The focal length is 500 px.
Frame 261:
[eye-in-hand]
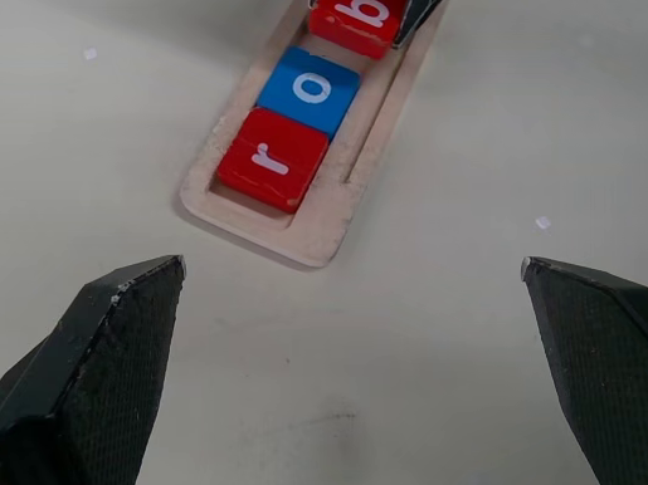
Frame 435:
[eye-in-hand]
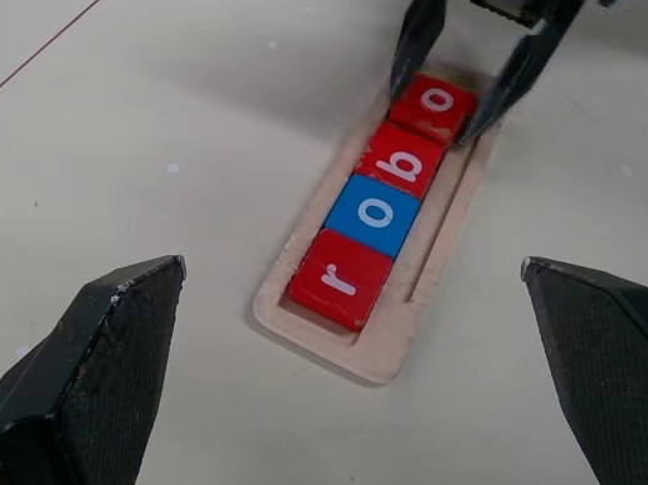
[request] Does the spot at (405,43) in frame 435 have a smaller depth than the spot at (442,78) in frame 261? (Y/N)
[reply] N
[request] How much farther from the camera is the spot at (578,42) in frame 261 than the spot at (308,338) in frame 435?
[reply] 2.9 cm
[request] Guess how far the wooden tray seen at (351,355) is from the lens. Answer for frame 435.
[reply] 17.4 cm
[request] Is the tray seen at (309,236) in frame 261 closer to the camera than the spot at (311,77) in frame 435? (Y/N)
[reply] Y
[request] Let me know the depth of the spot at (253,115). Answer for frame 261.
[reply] 17.4 cm
